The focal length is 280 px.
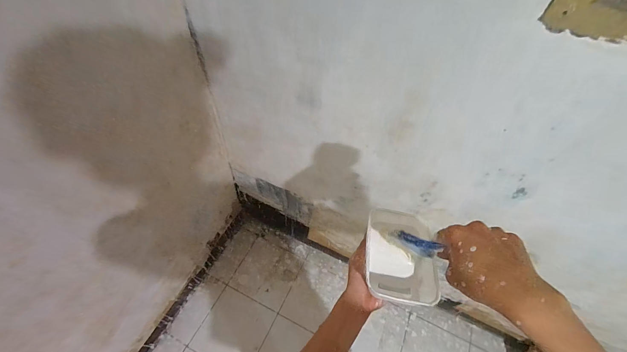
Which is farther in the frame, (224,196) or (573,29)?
(224,196)

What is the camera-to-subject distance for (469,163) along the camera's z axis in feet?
2.271

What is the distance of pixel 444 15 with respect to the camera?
478 mm

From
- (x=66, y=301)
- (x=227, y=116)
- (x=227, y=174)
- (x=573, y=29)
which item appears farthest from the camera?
(x=227, y=174)

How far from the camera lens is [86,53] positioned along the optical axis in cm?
57.2

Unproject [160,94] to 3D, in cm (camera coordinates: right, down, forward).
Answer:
(-43.6, -23.3, 79.5)

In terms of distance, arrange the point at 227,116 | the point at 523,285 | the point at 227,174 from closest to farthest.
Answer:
1. the point at 523,285
2. the point at 227,116
3. the point at 227,174

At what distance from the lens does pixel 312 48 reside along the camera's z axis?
65.8 centimetres

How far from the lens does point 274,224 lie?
1.648 metres

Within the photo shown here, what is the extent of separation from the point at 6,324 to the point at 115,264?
25.5 cm

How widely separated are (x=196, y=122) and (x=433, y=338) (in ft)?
4.771

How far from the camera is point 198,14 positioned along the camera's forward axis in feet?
2.337

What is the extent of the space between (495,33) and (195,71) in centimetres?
77.0

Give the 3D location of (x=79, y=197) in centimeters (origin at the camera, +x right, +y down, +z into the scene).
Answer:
(-56.7, 5.1, 67.4)

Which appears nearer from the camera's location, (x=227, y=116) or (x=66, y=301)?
(x=66, y=301)

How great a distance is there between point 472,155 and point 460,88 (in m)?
0.193

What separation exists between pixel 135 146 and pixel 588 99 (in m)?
1.020

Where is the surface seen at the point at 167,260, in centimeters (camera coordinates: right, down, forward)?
(-60.1, 35.0, 115.0)

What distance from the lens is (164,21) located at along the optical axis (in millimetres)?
694

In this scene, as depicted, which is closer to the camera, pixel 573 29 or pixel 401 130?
pixel 573 29

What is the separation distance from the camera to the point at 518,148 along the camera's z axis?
1.997 feet

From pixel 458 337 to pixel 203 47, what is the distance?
5.408 ft

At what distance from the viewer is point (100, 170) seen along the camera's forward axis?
2.288 feet
